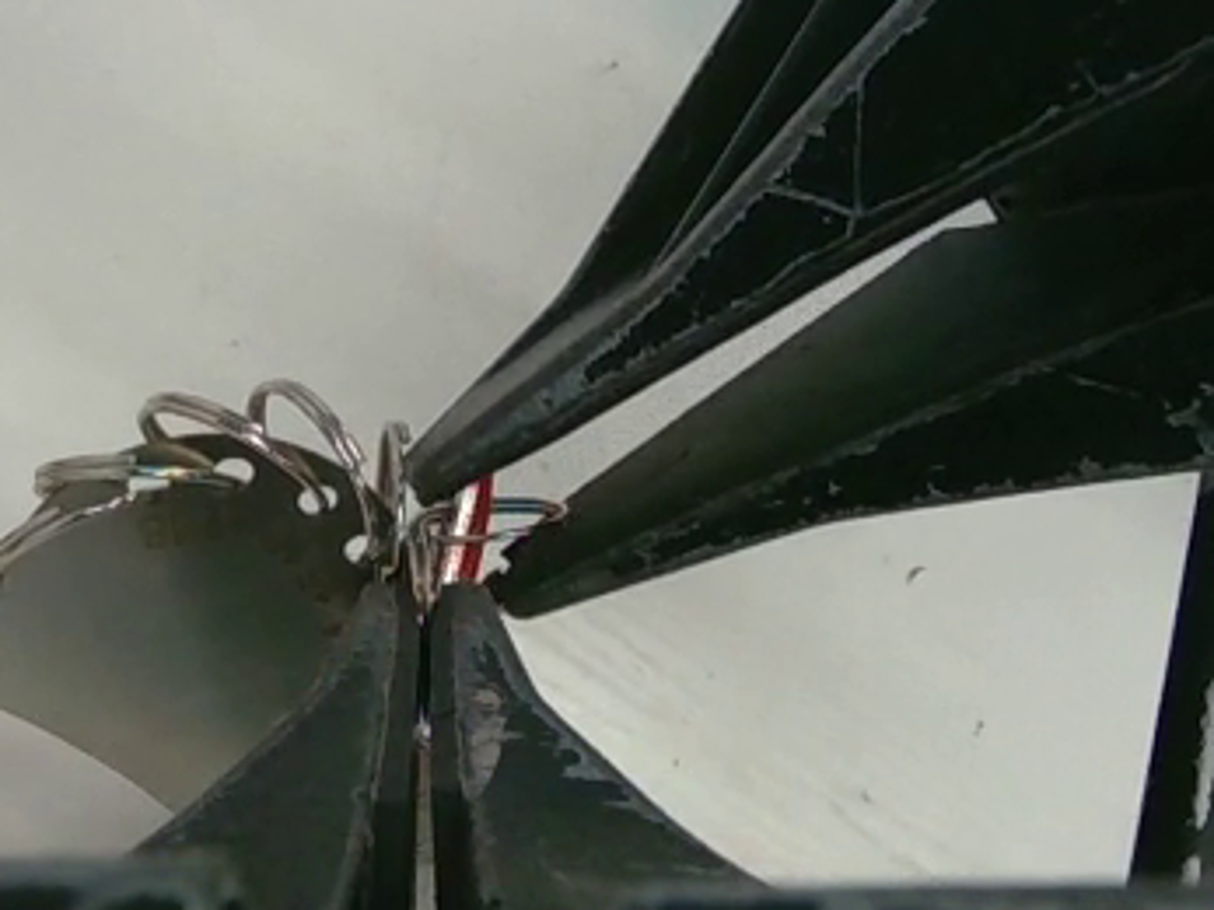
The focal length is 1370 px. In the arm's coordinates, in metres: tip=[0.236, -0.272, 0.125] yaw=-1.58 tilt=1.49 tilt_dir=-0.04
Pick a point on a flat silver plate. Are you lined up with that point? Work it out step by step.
Flat silver plate: at (148, 649)
Spot straight below the gripper: (247, 900)
Offset right in the picture: about -0.029 m
Offset up in the picture: about -0.005 m (measured parallel to the ground, though from here the point appears above the landing spot)
Picture right, in the arm's axes = (cos(yaw), sin(yaw)) = (cos(-1.58), sin(-1.58)) = (-0.009, -1.000)
Picture up, in the arm's axes = (-sin(yaw), cos(yaw)) = (1.000, -0.009)
Move = offset right * picture right + offset up * picture up = -0.029 * (-0.009, -1.000) + (-0.005) * (1.000, -0.009) = (-0.005, 0.029) m
New position = tip + move = (0.236, -0.272) + (-0.005, 0.029) = (0.231, -0.243) m
Length of the move = sqrt((-0.005)^2 + 0.029^2) = 0.029 m
Lined up (within 0.02 m)? 0.029 >= 0.02, so no
